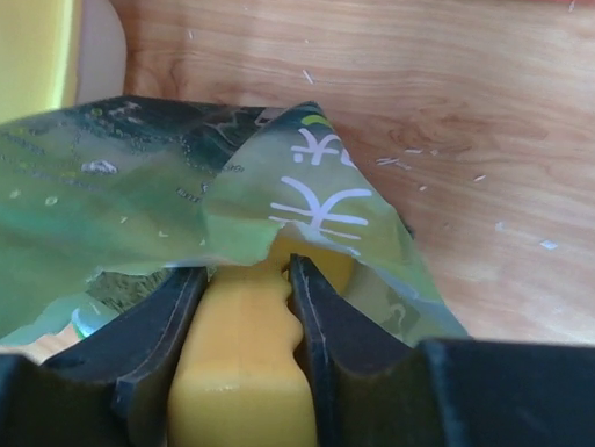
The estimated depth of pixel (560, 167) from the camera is 11 in.
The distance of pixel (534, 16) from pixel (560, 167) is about 3 in.
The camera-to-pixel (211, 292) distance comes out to 5 in.
